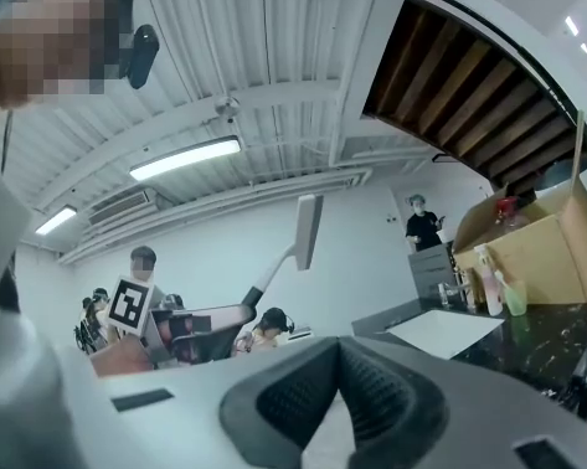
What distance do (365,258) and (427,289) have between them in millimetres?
1478

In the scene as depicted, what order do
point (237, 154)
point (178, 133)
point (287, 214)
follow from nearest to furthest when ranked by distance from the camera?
point (178, 133) < point (237, 154) < point (287, 214)

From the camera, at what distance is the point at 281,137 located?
7.193 feet

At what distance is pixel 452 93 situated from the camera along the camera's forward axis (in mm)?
1071

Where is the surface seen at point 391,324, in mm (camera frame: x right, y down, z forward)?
(459, 441, 763)

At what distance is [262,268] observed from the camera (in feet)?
9.073

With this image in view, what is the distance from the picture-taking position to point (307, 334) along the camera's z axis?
232.7 centimetres

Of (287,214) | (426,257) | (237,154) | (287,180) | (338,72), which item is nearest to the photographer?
(426,257)

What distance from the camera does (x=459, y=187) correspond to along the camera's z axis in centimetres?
280.3

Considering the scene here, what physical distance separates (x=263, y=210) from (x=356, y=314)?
2139 mm

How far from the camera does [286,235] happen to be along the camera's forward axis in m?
2.881

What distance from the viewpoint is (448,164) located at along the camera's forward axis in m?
2.890

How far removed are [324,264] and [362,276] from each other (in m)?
0.608

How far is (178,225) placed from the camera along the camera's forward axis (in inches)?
115.63

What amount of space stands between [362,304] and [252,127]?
2721 millimetres

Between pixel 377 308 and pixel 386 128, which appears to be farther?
pixel 377 308

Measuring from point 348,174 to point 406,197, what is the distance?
1.253m

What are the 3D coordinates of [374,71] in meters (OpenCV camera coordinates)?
(0.601, -1.412, 1.212)

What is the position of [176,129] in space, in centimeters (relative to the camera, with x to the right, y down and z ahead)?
(-115.5, -99.0, 162.0)

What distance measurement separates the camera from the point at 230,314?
228mm

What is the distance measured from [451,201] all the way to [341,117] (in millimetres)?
2838

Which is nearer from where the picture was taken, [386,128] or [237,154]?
[386,128]

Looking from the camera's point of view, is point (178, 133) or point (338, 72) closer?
point (338, 72)
